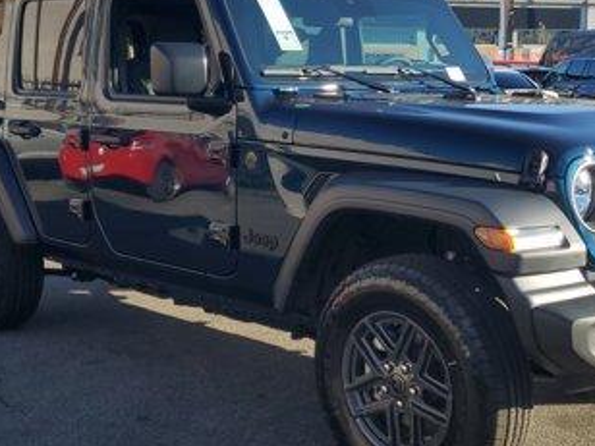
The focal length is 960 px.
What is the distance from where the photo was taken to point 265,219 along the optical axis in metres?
3.93

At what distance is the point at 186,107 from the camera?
417 cm

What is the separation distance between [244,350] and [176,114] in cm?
163

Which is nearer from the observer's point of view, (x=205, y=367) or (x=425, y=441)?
(x=425, y=441)

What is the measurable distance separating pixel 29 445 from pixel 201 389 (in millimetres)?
922

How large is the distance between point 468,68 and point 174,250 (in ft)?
5.57

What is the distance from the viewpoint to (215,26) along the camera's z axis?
4101 millimetres

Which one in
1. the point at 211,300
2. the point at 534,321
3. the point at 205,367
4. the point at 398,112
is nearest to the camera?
the point at 534,321

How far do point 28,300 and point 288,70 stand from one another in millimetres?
2422

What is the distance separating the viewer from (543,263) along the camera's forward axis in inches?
119

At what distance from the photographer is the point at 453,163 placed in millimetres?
3263

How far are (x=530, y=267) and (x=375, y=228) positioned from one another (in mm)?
858

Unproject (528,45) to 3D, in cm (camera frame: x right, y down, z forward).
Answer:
(1684, -1300, 6919)

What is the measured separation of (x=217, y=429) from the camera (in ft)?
13.9

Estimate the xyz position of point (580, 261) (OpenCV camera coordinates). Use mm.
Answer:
(932, 127, 3097)

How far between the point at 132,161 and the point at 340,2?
3.96 feet

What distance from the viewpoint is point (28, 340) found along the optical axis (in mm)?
5667

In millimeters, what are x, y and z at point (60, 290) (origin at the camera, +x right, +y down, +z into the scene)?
(-1640, 474, 6894)

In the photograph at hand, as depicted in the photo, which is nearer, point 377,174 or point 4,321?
point 377,174

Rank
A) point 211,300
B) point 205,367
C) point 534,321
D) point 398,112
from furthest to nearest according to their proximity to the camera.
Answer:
point 205,367
point 211,300
point 398,112
point 534,321

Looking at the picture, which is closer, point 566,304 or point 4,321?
point 566,304

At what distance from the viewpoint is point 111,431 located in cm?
426

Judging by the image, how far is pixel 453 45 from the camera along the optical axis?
15.7ft
